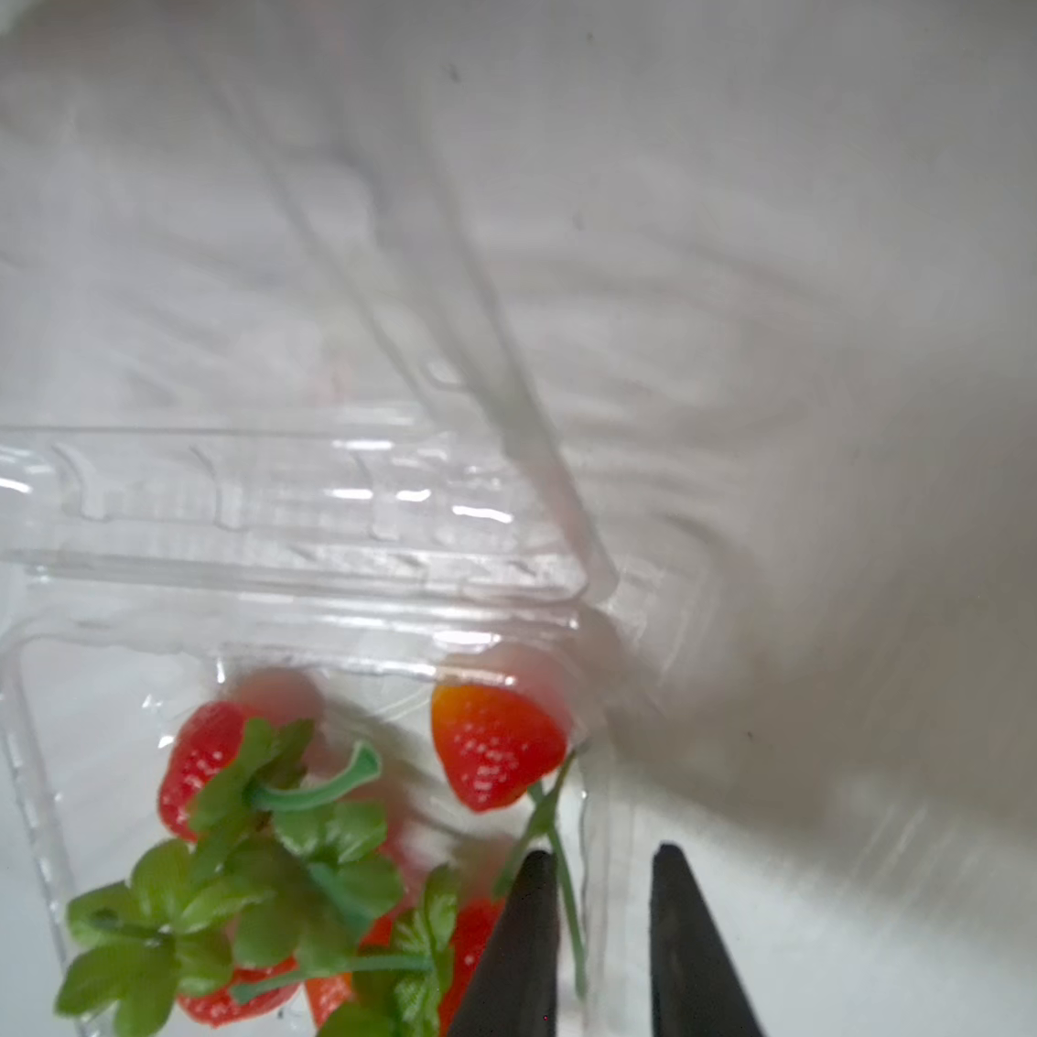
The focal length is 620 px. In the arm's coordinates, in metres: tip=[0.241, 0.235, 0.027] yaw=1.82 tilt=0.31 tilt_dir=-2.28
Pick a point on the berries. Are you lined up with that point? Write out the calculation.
Berries: at (493, 743)
Spot straight below the gripper: (604, 802)
Offset right in the picture ~ -0.020 m
Offset up in the picture ~ 0.012 m
Picture right, in the arm's axes = (cos(yaw), sin(yaw)) = (cos(1.82), sin(1.82)) = (-0.247, 0.969)
Picture up, in the arm's axes = (-sin(yaw), cos(yaw)) = (-0.969, -0.247)
Move = offset right * picture right + offset up * picture up = -0.020 * (-0.247, 0.969) + 0.012 * (-0.969, -0.247) = (-0.007, -0.022) m
Goal = tip + move = (0.241, 0.235) + (-0.007, -0.022) = (0.234, 0.213) m
Length of the move = sqrt((-0.007)**2 + (-0.022)**2) = 0.023 m
Lined up (within 0.02 m)? 0.023 >= 0.02, so no
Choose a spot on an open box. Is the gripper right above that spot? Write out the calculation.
Open box: at (13, 740)
Spot straight below the gripper: (604, 802)
Offset right in the picture ~ -0.136 m
Offset up in the picture ~ -0.002 m
Picture right, in the arm's axes = (cos(yaw), sin(yaw)) = (cos(1.82), sin(1.82)) = (-0.247, 0.969)
Picture up, in the arm's axes = (-sin(yaw), cos(yaw)) = (-0.969, -0.247)
Move = offset right * picture right + offset up * picture up = -0.136 * (-0.247, 0.969) + (-0.002) * (-0.969, -0.247) = (0.036, -0.131) m
Goal = tip + move = (0.241, 0.235) + (0.036, -0.131) = (0.277, 0.104) m
Length of the move = sqrt(0.036**2 + (-0.131)**2) = 0.136 m
Lined up (within 0.02 m)? 0.136 >= 0.02, so no
